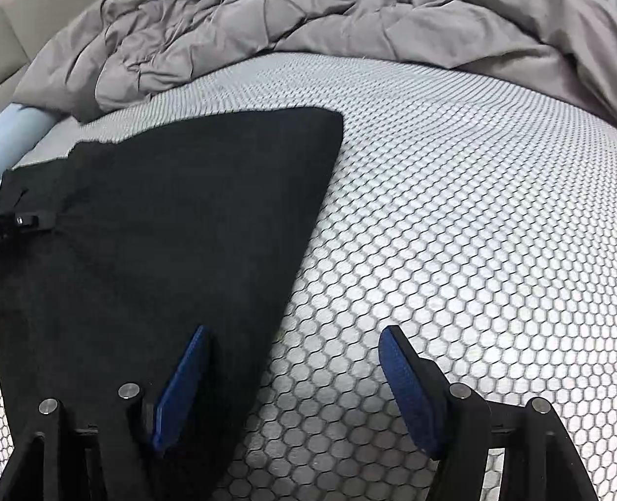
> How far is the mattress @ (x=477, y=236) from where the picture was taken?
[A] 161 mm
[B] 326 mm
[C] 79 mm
[A]
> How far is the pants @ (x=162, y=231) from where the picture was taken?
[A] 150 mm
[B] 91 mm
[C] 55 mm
[A]
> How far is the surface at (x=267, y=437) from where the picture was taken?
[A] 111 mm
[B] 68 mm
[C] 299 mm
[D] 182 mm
[A]
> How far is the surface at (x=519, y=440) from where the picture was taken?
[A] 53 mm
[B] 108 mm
[A]
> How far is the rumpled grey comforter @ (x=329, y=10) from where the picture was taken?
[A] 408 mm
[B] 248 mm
[A]
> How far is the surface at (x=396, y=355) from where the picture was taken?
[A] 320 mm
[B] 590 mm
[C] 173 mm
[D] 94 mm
[D]
